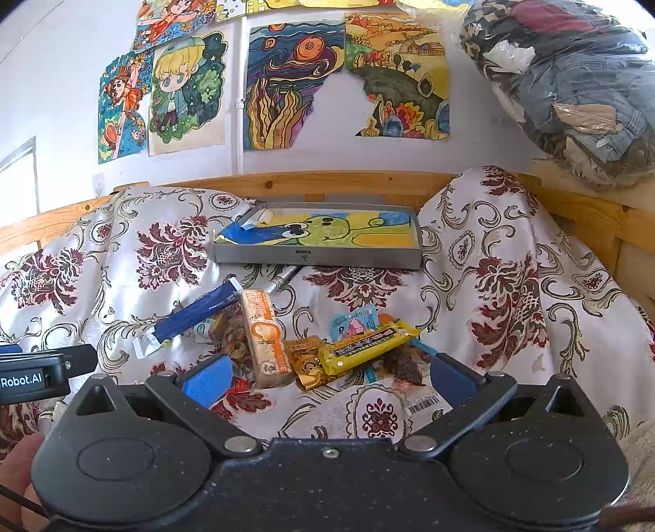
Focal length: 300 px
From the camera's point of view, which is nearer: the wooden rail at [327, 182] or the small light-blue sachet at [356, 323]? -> the small light-blue sachet
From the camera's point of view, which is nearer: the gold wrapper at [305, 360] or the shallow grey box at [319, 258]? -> the gold wrapper
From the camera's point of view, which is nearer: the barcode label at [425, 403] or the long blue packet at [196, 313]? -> the barcode label
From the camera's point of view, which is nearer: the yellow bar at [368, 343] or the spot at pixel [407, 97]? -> the yellow bar at [368, 343]
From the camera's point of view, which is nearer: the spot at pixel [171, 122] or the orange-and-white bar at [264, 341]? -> the orange-and-white bar at [264, 341]
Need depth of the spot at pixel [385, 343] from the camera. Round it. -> 32 cm
